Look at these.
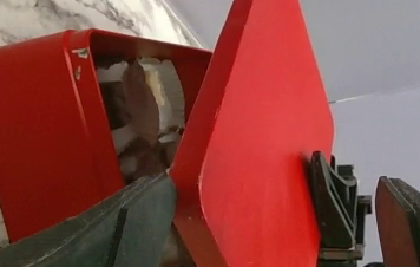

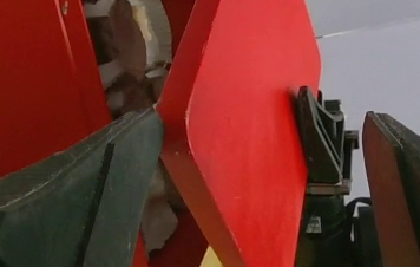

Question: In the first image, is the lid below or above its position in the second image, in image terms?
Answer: below

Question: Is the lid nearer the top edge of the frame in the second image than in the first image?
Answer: yes

